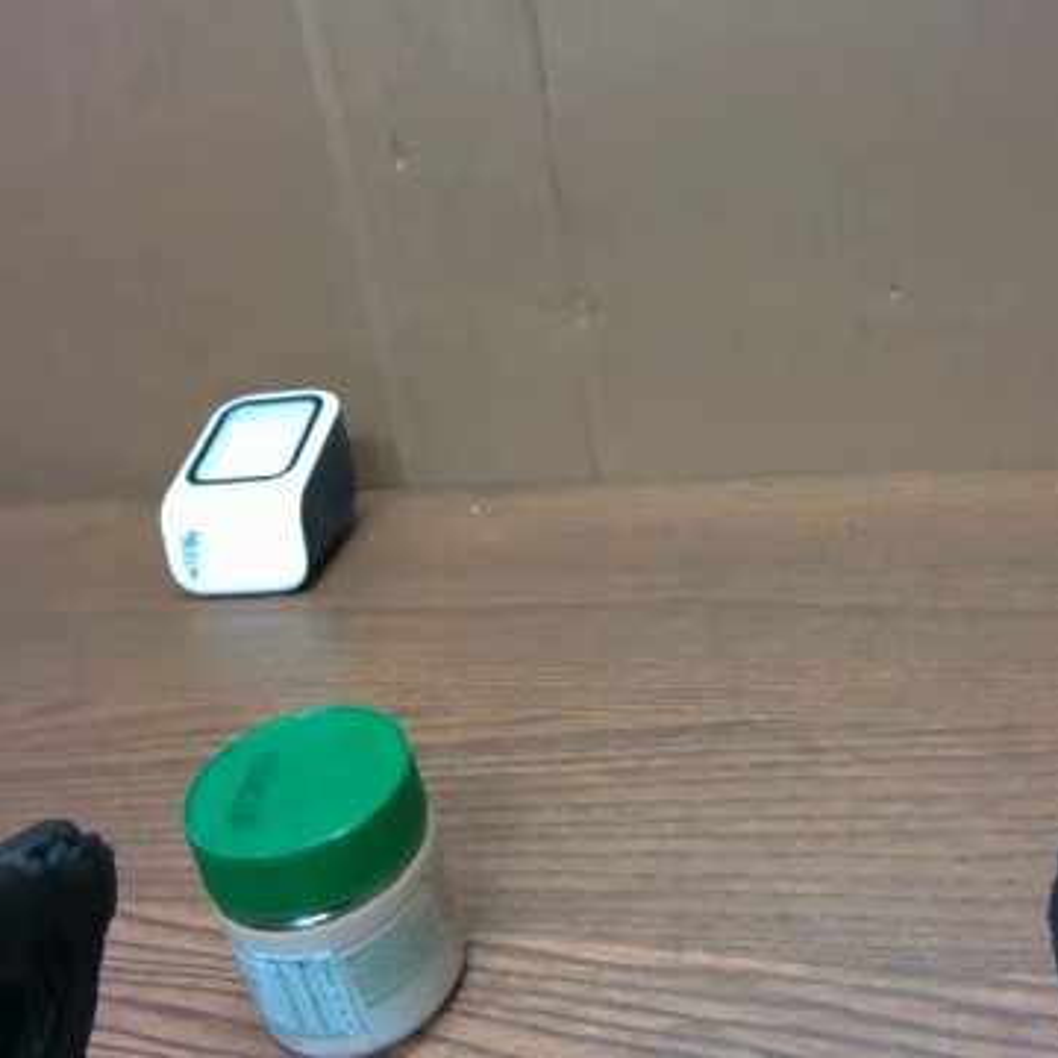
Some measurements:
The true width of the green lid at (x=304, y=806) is 6 centimetres.
